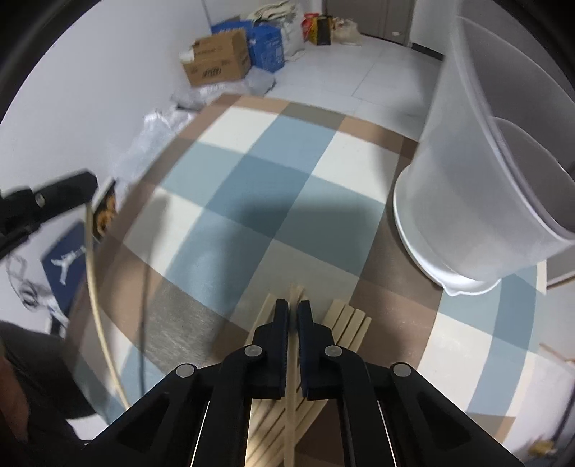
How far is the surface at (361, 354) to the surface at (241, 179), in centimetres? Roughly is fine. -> Just about 15 centimetres.
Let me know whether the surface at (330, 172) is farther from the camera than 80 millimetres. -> Yes
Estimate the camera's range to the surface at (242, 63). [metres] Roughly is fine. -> Around 0.68 metres.
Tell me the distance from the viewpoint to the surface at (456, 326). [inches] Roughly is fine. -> 5 inches from the camera.
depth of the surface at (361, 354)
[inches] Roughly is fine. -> That's 5 inches.
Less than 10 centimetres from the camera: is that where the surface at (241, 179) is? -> No
